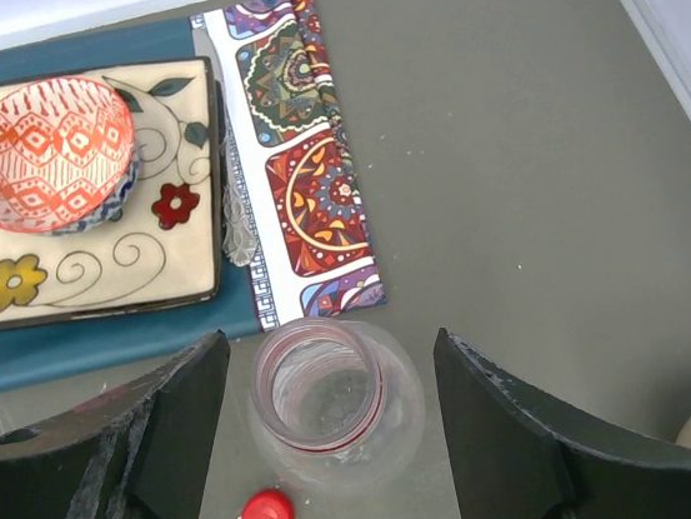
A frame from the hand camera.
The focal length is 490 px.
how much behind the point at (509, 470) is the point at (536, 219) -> Compared with the point at (509, 470), the point at (536, 219) is farther from the lens by 0.275 m.
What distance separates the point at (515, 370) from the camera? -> The range from the camera to the point at (515, 370) is 0.324 m.
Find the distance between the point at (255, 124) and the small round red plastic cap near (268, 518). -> The distance separating the point at (255, 124) and the small round red plastic cap near (268, 518) is roughly 0.290 m.
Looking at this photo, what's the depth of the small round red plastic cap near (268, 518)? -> Judging by eye, the small round red plastic cap near (268, 518) is 0.289 m from the camera.
